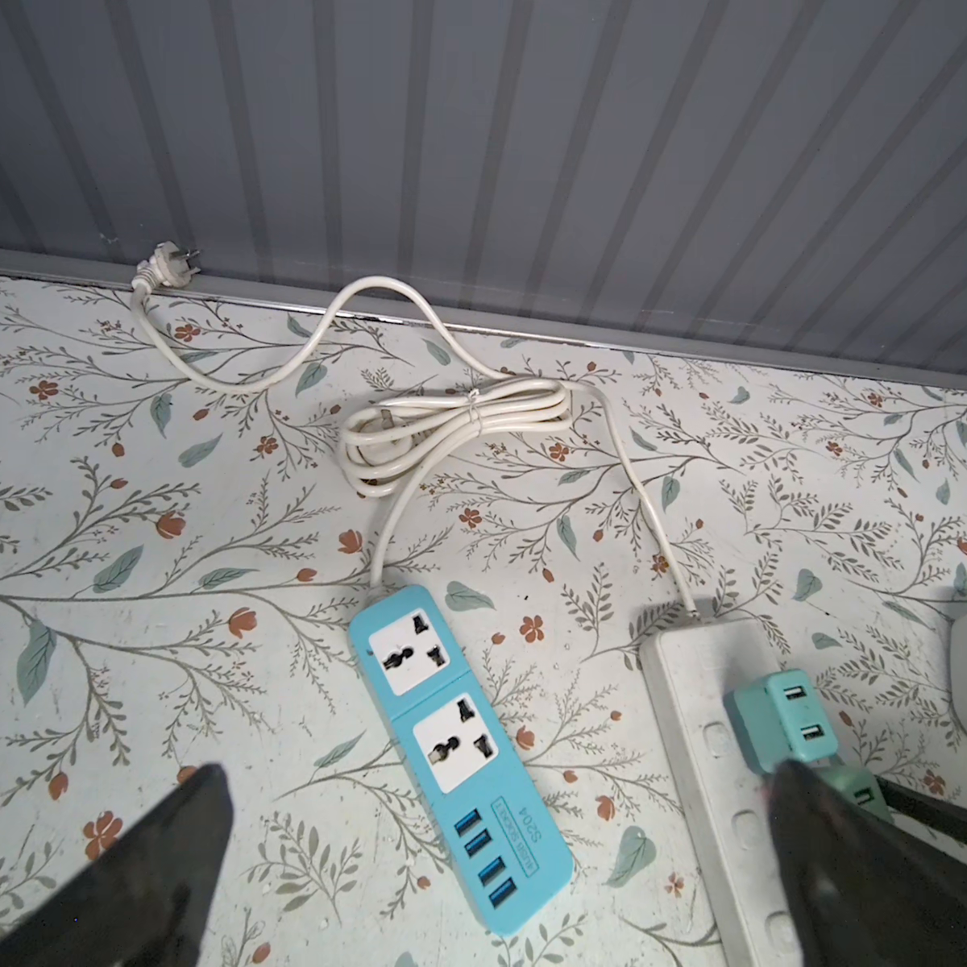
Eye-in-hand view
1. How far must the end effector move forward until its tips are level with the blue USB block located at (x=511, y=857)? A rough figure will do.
It's 4 inches.
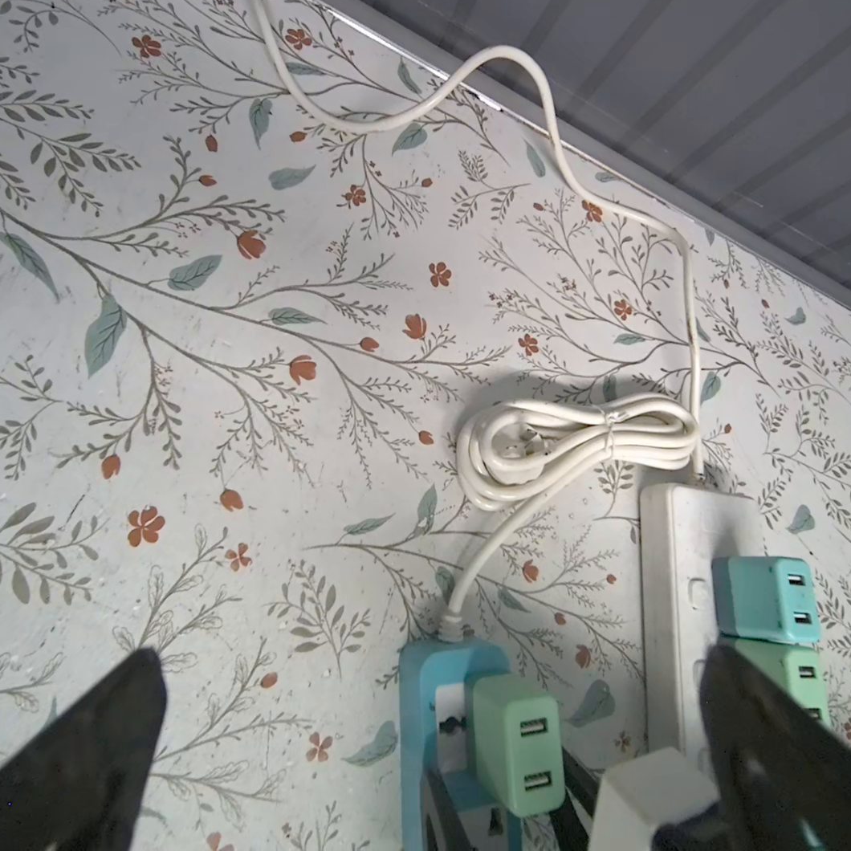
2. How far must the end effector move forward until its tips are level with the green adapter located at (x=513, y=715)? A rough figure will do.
It's 3 inches.
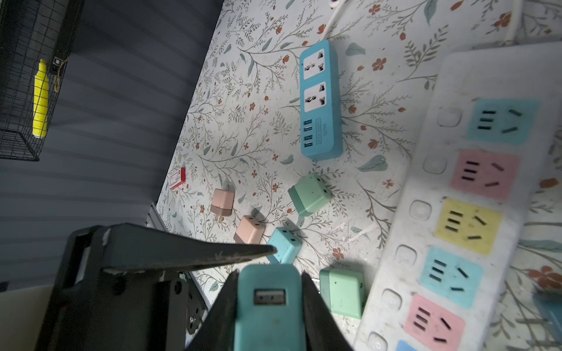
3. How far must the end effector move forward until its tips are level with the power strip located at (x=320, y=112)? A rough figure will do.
It's 8 inches.
